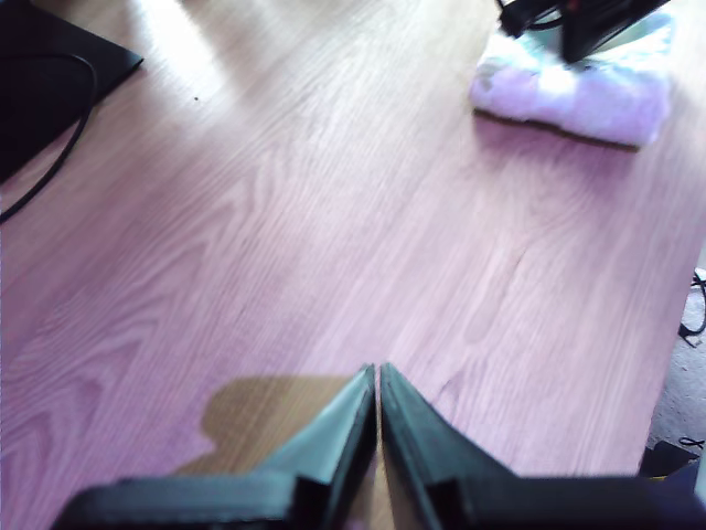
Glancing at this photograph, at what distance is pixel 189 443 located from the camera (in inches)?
10.34

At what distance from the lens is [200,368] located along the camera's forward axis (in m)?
0.28

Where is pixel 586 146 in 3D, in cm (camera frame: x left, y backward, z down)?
(-15.7, -35.0, -8.7)

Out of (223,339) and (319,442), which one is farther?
(223,339)

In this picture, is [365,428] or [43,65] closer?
[365,428]

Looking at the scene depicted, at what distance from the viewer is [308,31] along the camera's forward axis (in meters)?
0.43

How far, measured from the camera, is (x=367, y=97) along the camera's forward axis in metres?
0.39

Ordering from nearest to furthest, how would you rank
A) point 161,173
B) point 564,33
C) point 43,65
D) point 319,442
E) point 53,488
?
point 319,442 < point 53,488 < point 564,33 < point 161,173 < point 43,65

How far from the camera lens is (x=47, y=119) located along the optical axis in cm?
38.0

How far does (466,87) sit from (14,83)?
35.9 cm

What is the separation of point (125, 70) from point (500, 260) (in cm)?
33.1

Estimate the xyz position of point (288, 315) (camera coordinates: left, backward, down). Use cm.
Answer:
(4.3, -29.6, 2.6)

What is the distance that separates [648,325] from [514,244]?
0.09 meters

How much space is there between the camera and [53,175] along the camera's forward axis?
359 mm

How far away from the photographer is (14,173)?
0.36 meters

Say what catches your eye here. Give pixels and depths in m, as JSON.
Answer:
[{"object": "tea towel", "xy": [574, 83], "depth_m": 0.322}]

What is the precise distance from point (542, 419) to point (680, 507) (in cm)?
22.4

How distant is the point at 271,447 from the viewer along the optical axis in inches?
10.21
